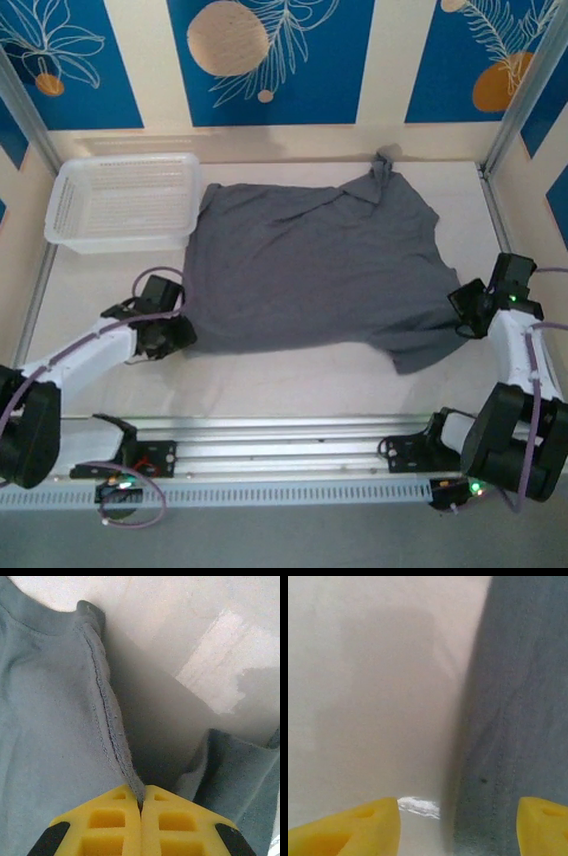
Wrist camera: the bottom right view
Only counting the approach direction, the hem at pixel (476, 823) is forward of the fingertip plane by 0.017 m.
